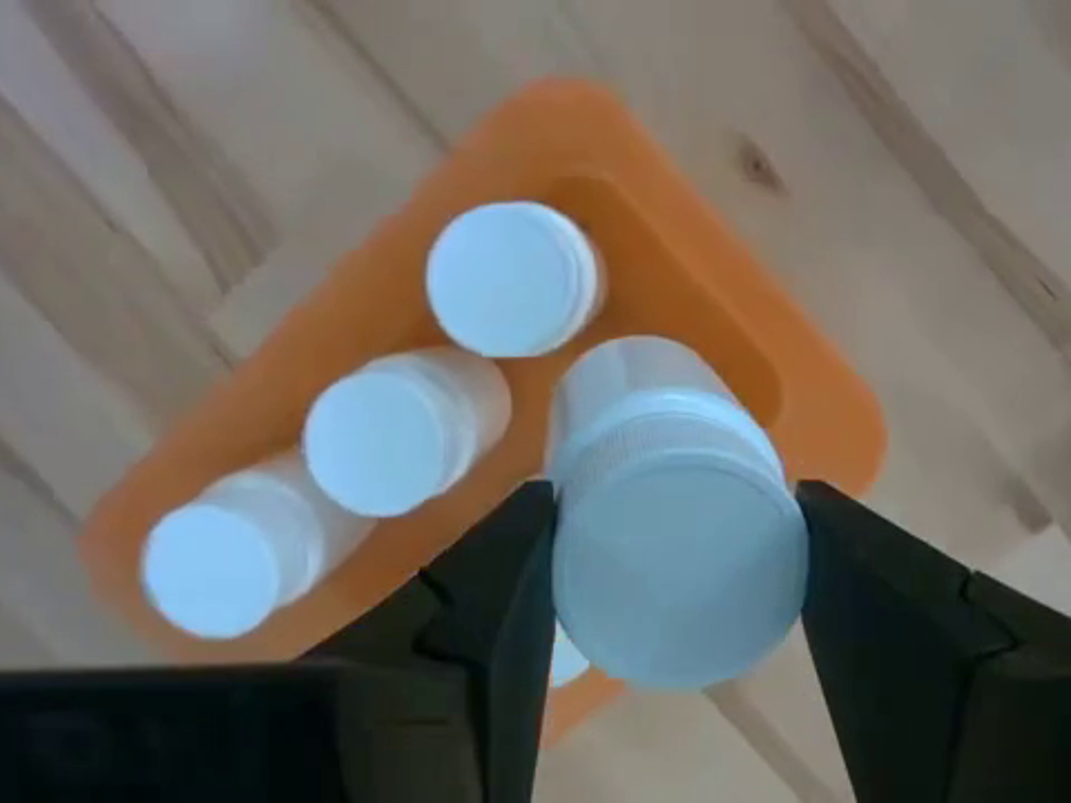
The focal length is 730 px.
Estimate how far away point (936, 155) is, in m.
0.23
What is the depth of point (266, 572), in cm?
18.0
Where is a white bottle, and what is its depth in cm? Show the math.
Location: (246, 547)
Edges: (209, 487), (289, 603)
Size in the image = √((289 - 209)² + (603 - 487)²) = 141 px
Physical size ≈ 3.6 cm
Distance = focal length × physical size / size in the image = 730 × 3.6 / 141 = 18.6 cm
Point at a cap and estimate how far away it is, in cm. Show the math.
Location: (514, 271)
Edges: (514, 201), (514, 355)
Size in the image = 355 - 201 = 154 px
Physical size ≈ 3.5 cm
Distance = focal length × physical size / size in the image = 730 × 3.5 / 154 = 16.6 cm
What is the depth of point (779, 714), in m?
0.26
